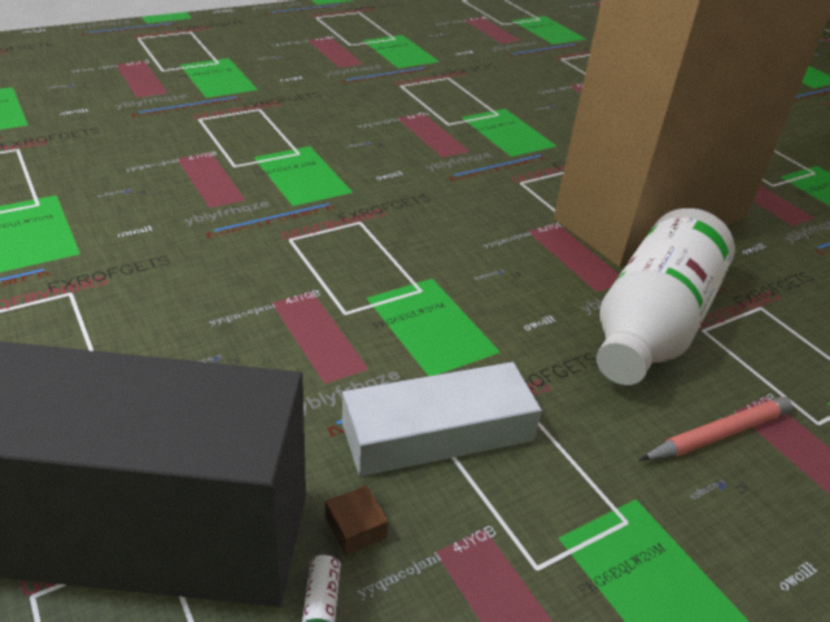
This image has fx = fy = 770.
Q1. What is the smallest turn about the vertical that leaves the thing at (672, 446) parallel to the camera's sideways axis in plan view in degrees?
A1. roughly 26 deg

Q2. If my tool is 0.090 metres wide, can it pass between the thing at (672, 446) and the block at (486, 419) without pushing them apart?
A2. no

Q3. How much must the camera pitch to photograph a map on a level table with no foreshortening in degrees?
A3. roughly 50 deg

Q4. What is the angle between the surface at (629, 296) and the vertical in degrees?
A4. roughly 48 deg

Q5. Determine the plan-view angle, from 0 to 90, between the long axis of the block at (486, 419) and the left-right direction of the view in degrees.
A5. roughly 18 deg

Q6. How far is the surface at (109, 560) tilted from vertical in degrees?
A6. roughly 0 deg

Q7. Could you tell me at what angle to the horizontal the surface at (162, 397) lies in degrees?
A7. roughly 0 deg

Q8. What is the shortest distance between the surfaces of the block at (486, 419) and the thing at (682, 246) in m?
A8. roughly 0.051 metres

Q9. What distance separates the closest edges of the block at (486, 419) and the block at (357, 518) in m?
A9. roughly 0.016 metres

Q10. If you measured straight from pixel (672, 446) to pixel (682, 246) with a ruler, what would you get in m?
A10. roughly 0.140 metres

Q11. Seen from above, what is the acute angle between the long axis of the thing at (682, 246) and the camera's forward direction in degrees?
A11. roughly 28 deg

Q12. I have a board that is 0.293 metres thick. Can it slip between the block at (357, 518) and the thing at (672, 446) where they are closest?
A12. no

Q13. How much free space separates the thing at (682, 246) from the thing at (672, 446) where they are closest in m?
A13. roughly 0.037 metres

